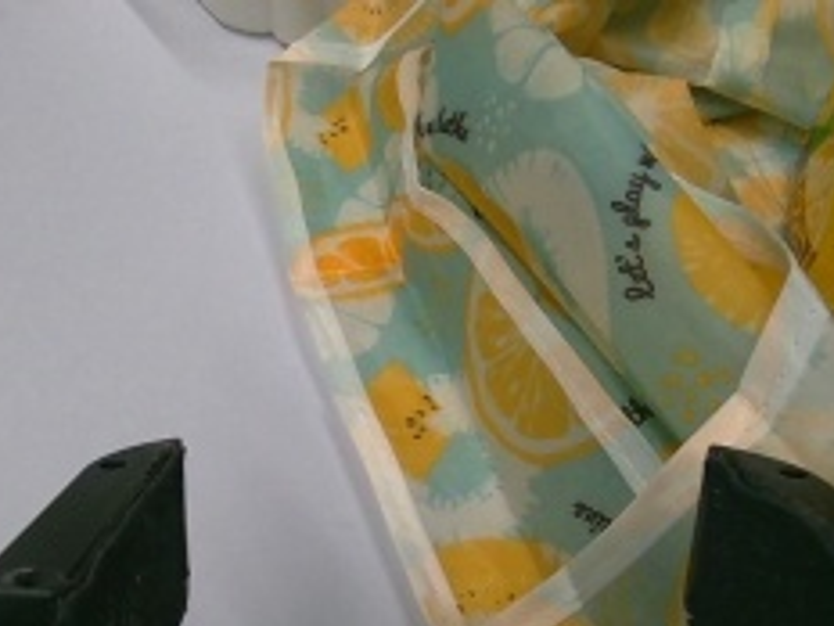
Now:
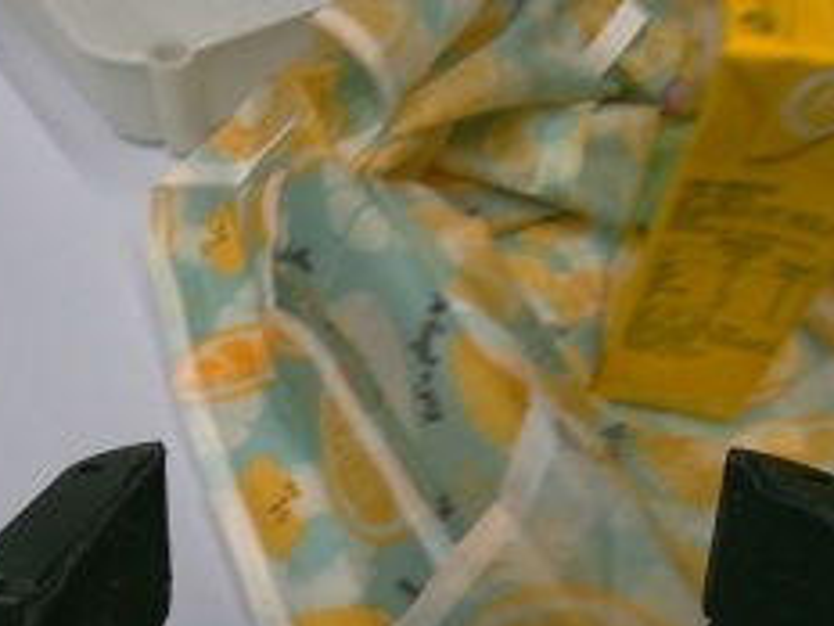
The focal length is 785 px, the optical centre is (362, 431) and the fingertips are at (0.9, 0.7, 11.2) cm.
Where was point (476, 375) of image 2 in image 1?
[702, 240]
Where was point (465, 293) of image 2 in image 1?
[665, 158]
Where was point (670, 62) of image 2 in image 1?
out of view
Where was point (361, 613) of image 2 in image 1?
[518, 546]
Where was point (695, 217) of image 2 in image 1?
out of view
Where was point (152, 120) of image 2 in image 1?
[263, 4]
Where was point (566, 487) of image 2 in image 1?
out of view
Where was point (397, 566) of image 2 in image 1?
[570, 489]
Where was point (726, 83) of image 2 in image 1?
out of view
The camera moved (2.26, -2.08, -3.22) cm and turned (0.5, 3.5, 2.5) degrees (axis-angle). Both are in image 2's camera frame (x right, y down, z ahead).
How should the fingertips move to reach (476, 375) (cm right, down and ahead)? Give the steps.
In image 1: (702, 240)
Lens distortion: small
Without the rotation = (702, 240) rotated by (-0.5, -3.5, -2.5) degrees = (638, 238)
Disparity in x = 638 − 476 = 162 px
Pixels from centre = 638 − 362 = 276 px
Depth = (focal length × move right − pixels from centre × move ahead) / disparity = (785 × 2.26 − 276 × (-3.22)) / 162 = (1774.1 − (-888.72)) / 162 = 2662.82 / 162 = 16.4 cm
Right of the camera = (x − centre x) × depth / focal length = (476 − 362) × 16.4 / 785 = 2.4 cm
Down from the camera = (y − centre y) × depth / focal length = (375 − 431) × 16.4 / 785 = -1.2 cm
Offset = (right, down, depth) − fingertips = (2.4, -1.2, 16.4) − (0.9, 0.7, 11.2) = (1.5, -1.9, 5.2) cm
If I closed now, would that point be between the fingertips? no
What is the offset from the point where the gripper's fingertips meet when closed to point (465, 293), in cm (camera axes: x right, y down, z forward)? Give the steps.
In image 1: (665, 158)
Lens distortion: small
Without the rotation = (665, 158) rotated by (-0.5, -3.5, -2.5) degrees = (599, 160)
Disparity in x = 599 − 465 = 134 px
Pixels from centre = 599 − 362 = 237 px
Depth = (focal length × move right − pixels from centre × move ahead) / disparity = (785 × 2.26 − 237 × (-3.22)) / 134 = (1774.1 − (-763.14)) / 134 = 2537.24 / 134 = 18.9 cm
Right of the camera = (x − centre x) × depth / focal length = (465 − 362) × 18.9 / 785 = 2.5 cm
Down from the camera = (y − centre y) × depth / focal length = (293 − 431) × 18.9 / 785 = -3.3 cm
Offset = (right, down, depth) − fingertips = (2.5, -3.3, 18.9) − (0.9, 0.7, 11.2) = (1.6, -4.0, 7.7) cm
If I closed now, would that point be between the fingertips? no
